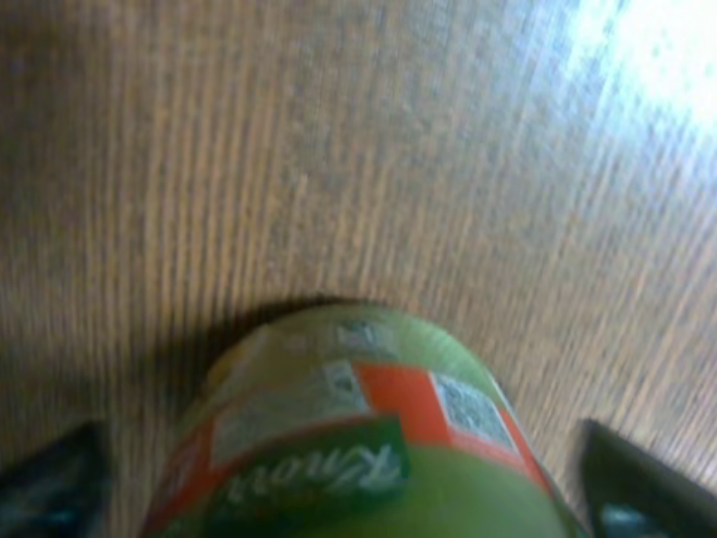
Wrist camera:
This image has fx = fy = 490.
Camera-to-pixel (375, 154) range (millimeters)? A rough figure will do.

roughly 86 millimetres

please estimate depth for pixel (610, 452)
(in millimeters) A rough figure will do.

roughly 81 millimetres

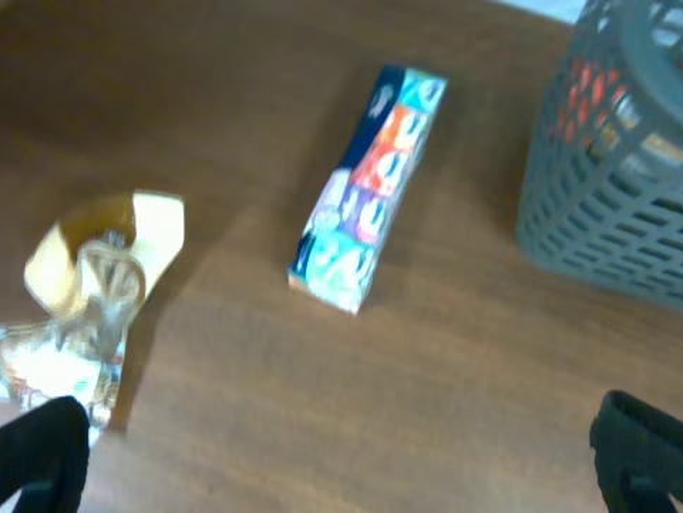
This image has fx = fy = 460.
Camera-to-pixel (606, 191) range (millimeters)? A rough figure will do.

roughly 303 millimetres

please estimate depth for pixel (215, 94)
(in millimeters) A rough figure will do.

roughly 541 millimetres

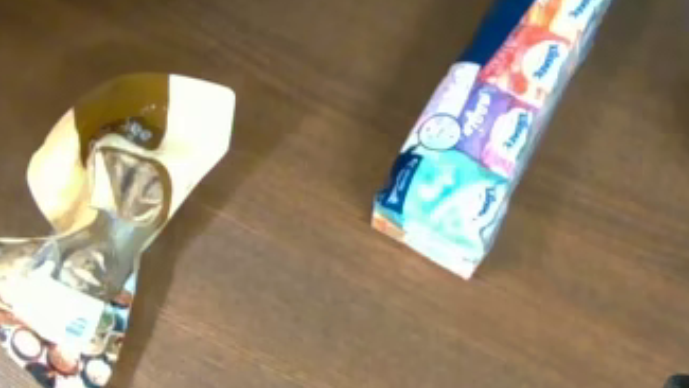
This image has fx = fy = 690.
Camera-to-pixel (13, 164) range (millimeters)? A rough figure will do.

roughly 479 millimetres

please estimate depth for pixel (405, 39)
(in millimeters) A rough figure will do.

roughly 517 millimetres

